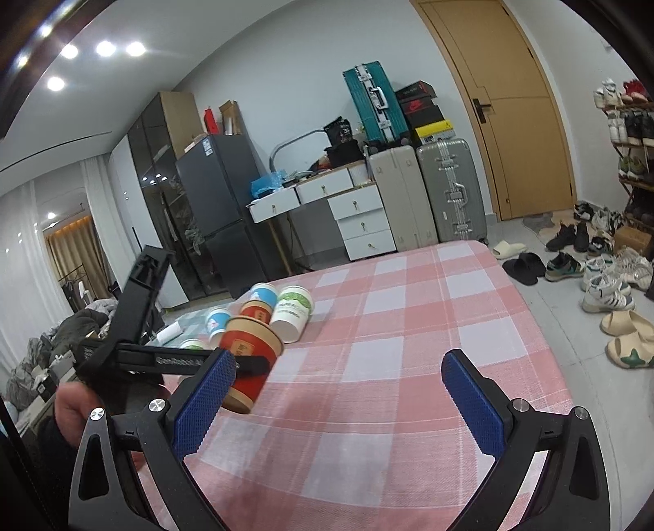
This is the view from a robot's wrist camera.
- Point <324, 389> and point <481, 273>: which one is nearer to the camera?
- point <324, 389>
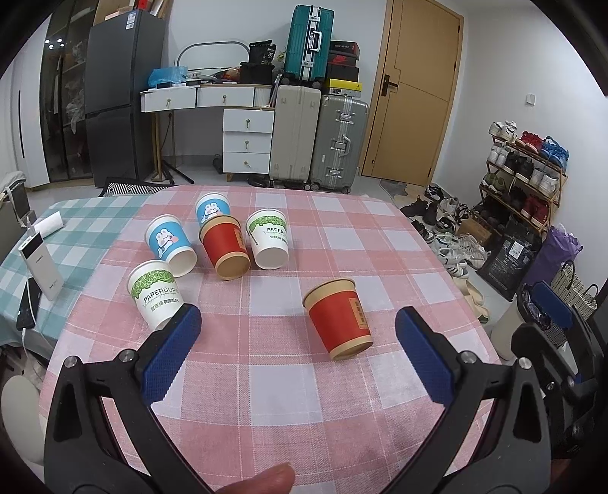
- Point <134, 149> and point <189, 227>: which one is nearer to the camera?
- point <189, 227>
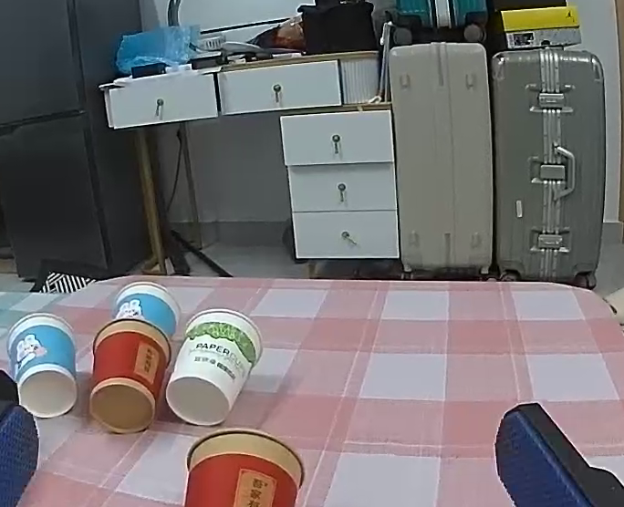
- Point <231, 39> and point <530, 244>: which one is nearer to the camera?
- point <530, 244>
